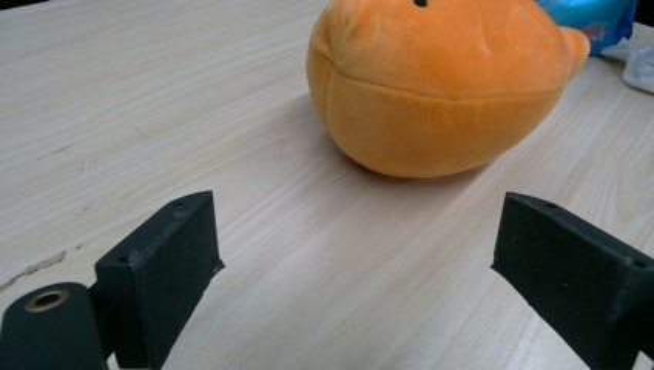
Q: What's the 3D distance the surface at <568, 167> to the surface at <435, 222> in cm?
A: 11.4
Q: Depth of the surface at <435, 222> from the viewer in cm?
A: 19.1
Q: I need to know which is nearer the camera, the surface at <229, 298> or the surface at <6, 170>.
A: surface at <229, 298>
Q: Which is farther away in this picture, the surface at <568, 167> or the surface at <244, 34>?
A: surface at <244, 34>
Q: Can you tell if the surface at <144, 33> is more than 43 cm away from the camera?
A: no
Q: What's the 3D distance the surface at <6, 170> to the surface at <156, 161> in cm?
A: 8.6
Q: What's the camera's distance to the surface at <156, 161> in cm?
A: 21.2
